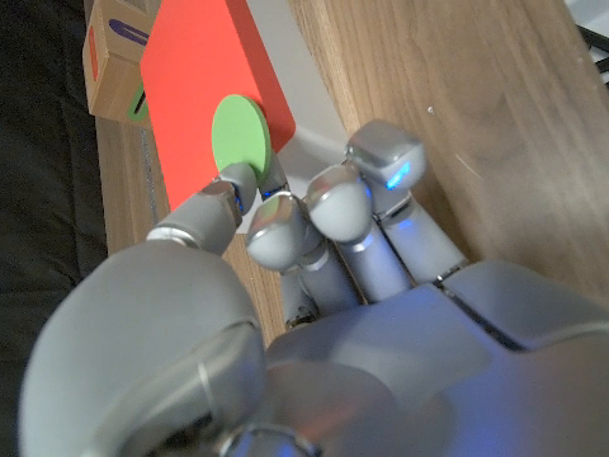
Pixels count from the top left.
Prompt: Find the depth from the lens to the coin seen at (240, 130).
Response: Approx. 12.4 cm

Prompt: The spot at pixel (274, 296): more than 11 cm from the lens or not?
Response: Yes

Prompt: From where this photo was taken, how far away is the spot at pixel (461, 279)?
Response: Approx. 7.7 cm

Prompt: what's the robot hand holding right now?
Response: it's pinching a flat, round green disc between its thumb and a finger.

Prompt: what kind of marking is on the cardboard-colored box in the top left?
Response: it has colored outlines on it, including a purple rounded shape.

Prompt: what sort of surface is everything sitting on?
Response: a brown wood-grain tabletop

